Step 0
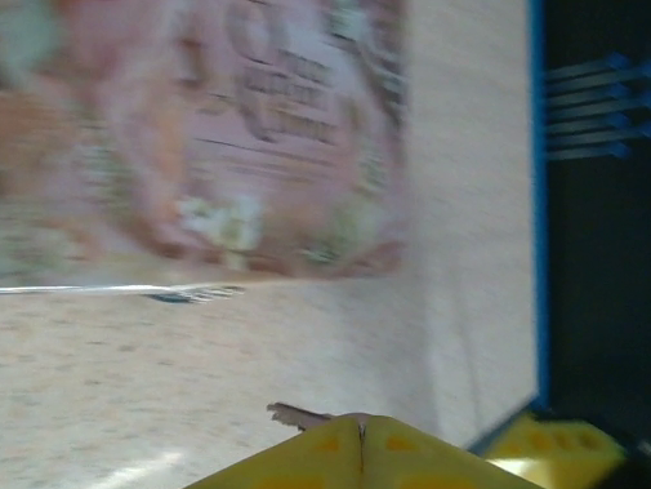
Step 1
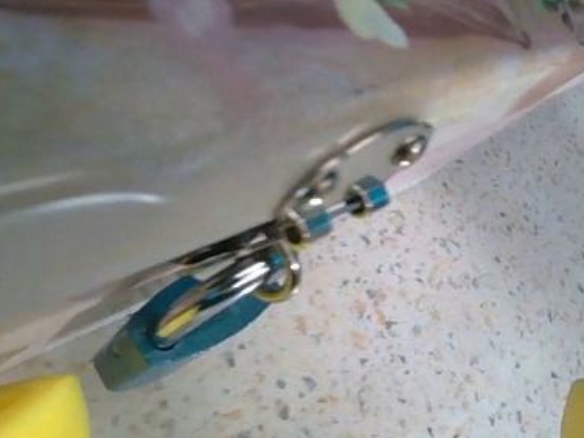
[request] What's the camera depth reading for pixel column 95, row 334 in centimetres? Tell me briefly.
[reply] It's roughly 11.7 cm from the lens.
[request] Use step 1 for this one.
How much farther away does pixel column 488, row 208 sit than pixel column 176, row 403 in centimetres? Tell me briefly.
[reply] Around 9.0 cm, I think.
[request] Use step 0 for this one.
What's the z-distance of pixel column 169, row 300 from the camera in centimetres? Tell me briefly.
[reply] Around 28.3 cm.
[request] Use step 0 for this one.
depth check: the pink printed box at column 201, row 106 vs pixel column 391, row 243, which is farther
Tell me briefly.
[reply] Farther: pixel column 391, row 243
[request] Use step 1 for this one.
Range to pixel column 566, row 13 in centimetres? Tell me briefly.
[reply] Approximately 9.5 cm.
